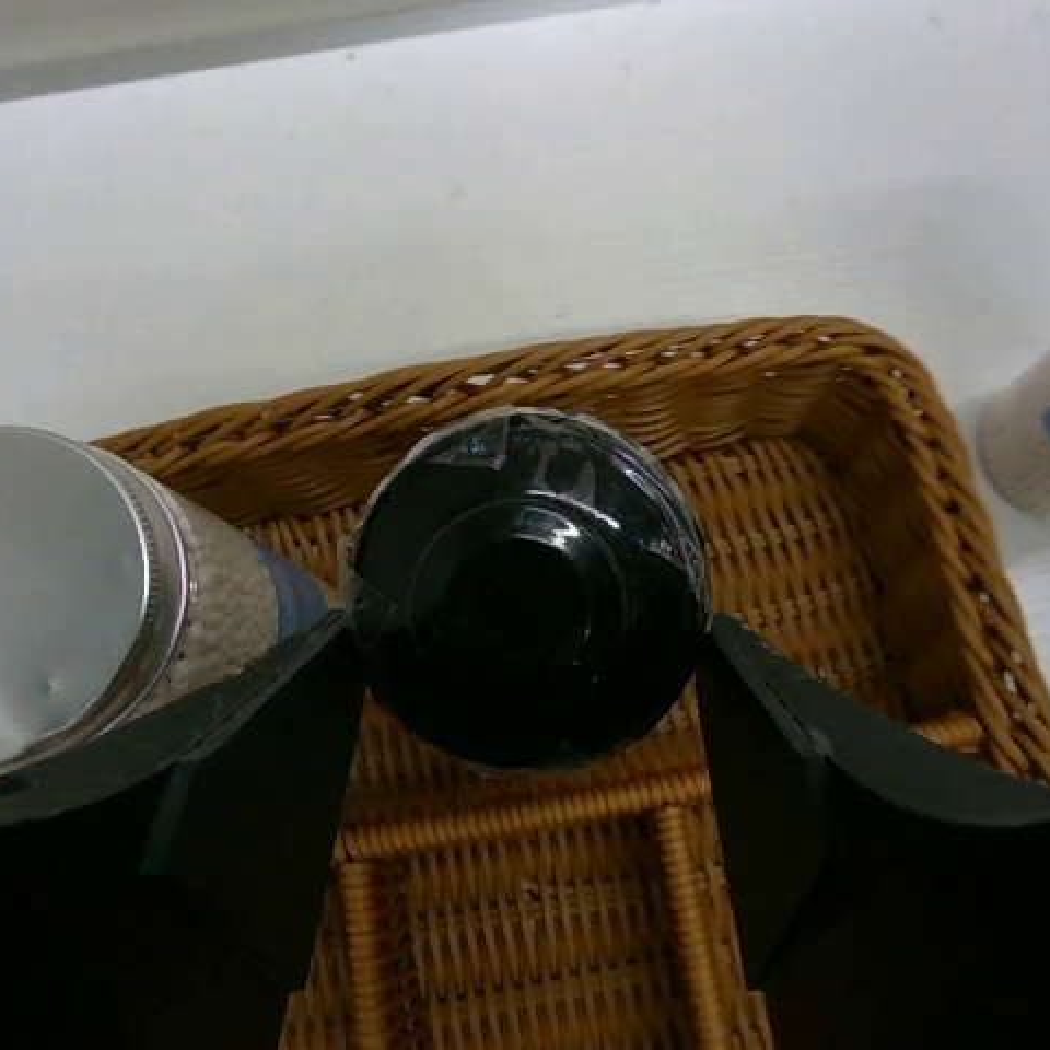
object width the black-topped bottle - 5.4cm.
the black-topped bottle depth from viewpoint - 11.6cm.
